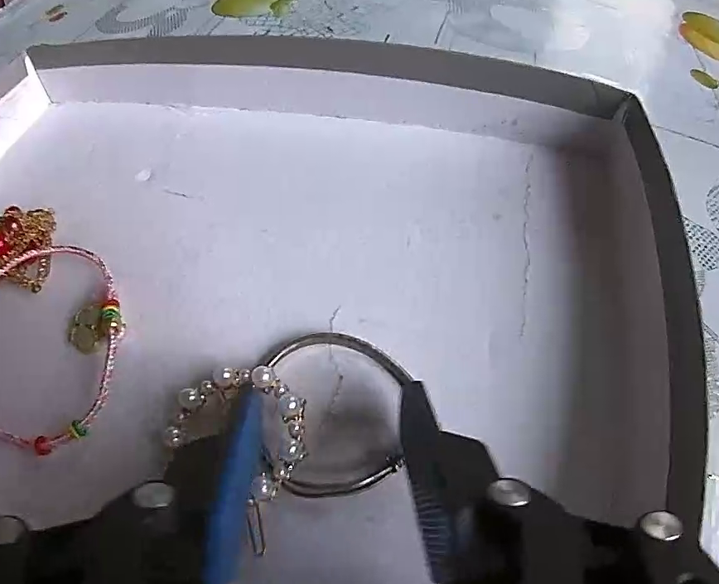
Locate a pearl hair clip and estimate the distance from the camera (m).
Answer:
[200, 395], 0.137 m

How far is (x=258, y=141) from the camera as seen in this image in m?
0.20

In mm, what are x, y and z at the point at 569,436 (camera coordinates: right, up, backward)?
(59, -41, -130)

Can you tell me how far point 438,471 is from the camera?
0.284 ft

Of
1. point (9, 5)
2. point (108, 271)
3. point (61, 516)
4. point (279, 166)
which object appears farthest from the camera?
point (9, 5)

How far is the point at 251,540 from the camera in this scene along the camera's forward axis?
11.8 cm

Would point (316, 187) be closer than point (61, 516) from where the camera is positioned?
No

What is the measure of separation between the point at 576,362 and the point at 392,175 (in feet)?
0.31

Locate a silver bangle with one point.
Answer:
(332, 341)

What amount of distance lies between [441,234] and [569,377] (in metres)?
0.06

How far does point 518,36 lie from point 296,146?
0.16 meters

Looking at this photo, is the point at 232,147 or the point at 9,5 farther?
the point at 9,5

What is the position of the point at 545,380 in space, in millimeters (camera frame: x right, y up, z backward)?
(54, -26, -140)

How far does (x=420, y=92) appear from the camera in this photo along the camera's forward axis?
0.19 meters

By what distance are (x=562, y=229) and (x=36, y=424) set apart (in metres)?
0.19

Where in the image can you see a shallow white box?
(332,63)

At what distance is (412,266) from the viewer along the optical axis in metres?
0.16

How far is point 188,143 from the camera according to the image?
204 millimetres

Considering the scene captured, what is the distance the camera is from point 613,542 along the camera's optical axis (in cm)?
6.9

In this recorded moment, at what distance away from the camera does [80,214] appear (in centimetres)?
18.4

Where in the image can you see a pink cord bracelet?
[105,370]
